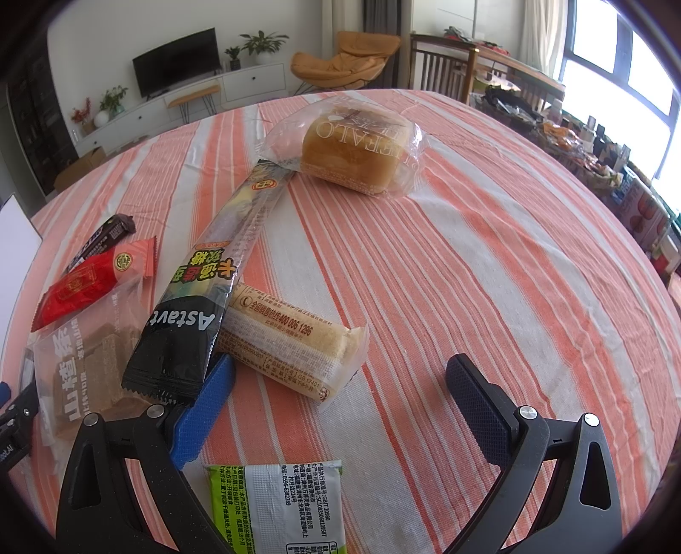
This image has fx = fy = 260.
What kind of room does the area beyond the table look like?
A living room
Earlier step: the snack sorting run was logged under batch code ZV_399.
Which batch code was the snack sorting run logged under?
ZV_399
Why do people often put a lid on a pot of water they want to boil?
The lid traps heat, so the water boils faster.
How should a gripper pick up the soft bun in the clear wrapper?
Gently, without squashing it
Estimate the distance that separates the long black stick packet at (x=204, y=298) and the cream cake bar at (x=284, y=341). (Unit: mm) Number only.
41
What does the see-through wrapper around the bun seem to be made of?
Thin clear plastic
